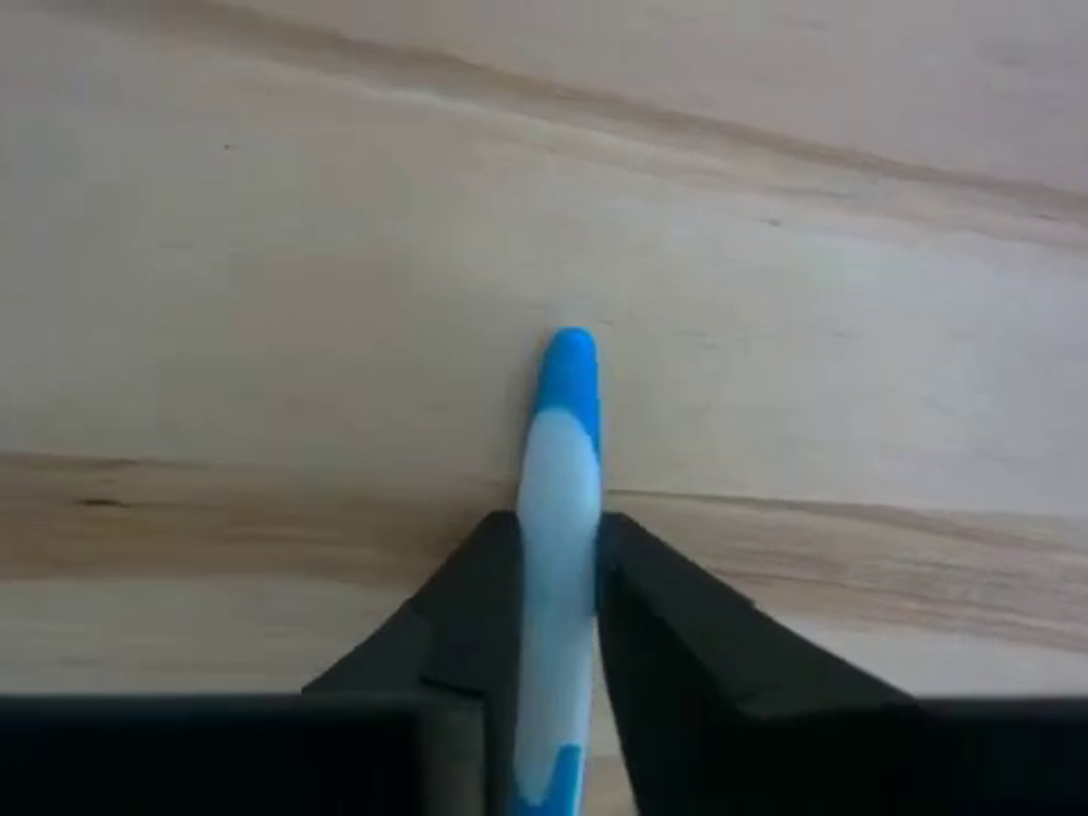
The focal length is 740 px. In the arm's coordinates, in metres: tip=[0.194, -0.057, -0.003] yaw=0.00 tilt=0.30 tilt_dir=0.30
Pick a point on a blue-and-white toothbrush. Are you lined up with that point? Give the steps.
Blue-and-white toothbrush: pixel (556, 490)
Spot straight below the gripper: (557, 542)
Offset right in the picture ≈ -0.001 m
Offset up in the picture ≈ 0.009 m
Picture right, in the arm's axes = (cos(yaw), sin(yaw)) = (cos(0.00), sin(0.00)) = (1.000, 0.000)
Picture up, in the arm's axes = (-sin(yaw), cos(yaw)) = (0.000, 1.000)
Move = offset right · picture right + offset up · picture up = -0.001 · (1.000, 0.000) + 0.009 · (0.000, 1.000) = (-0.001, 0.009) m
Goal = tip + move = (0.194, -0.057) + (-0.001, 0.009) = (0.193, -0.048) m
Length of the move = √((-0.001)² + 0.009²) = 0.009 m
Lined up (within 0.02 m)? 0.009 < 0.02, so yes
